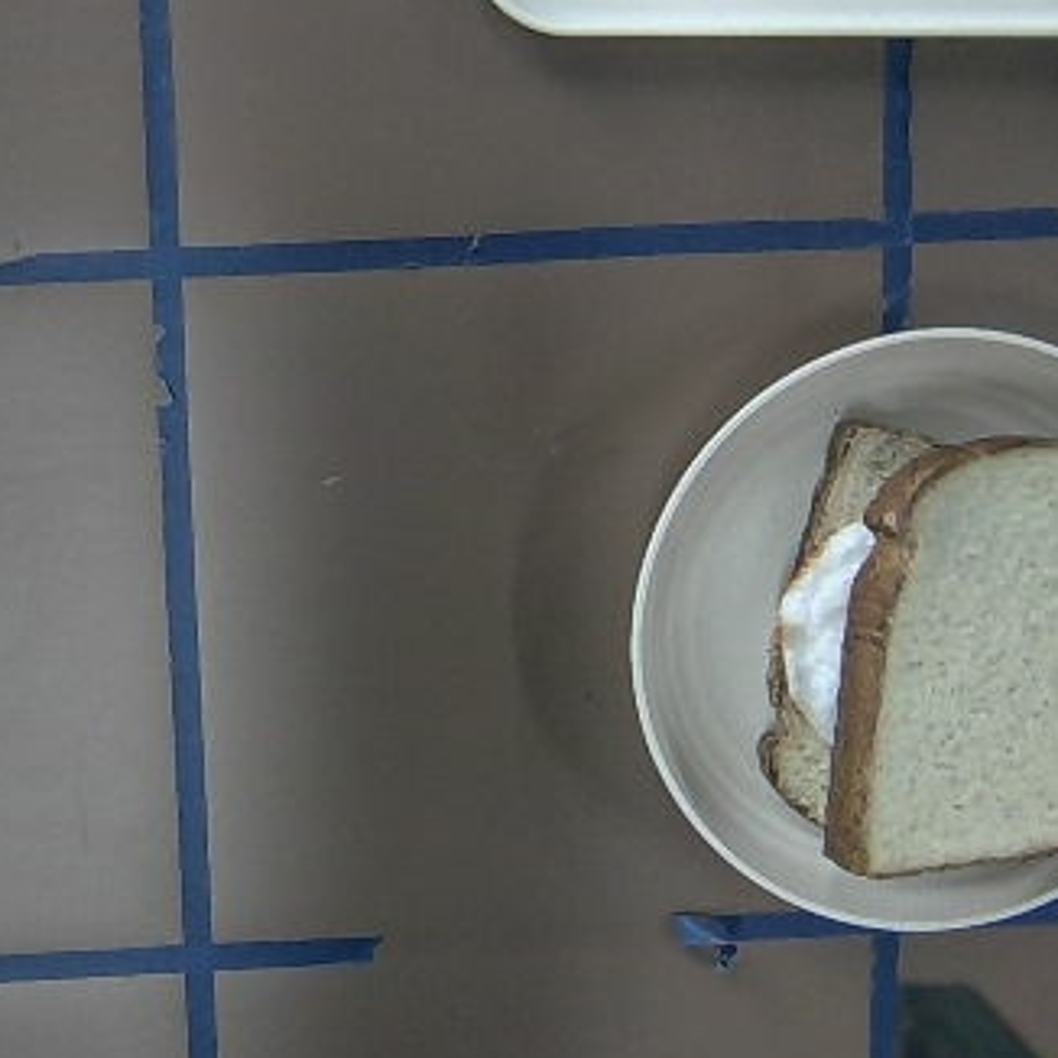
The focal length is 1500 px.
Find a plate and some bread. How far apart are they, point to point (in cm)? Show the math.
Plate: at (955, 384), depth ≈ 49.2 cm
Bread: at (997, 595), depth ≈ 46.7 cm
Difference across the image ≈ 6.7 cm
Depth difference = 49.2 - 46.7 = 2.5 cm
Distance = √(difference across the image² + depth difference²) = √(6.7² + 2.5²) = 7.2 cm
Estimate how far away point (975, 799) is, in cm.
47.6
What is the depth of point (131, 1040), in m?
0.528
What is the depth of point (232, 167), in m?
0.489
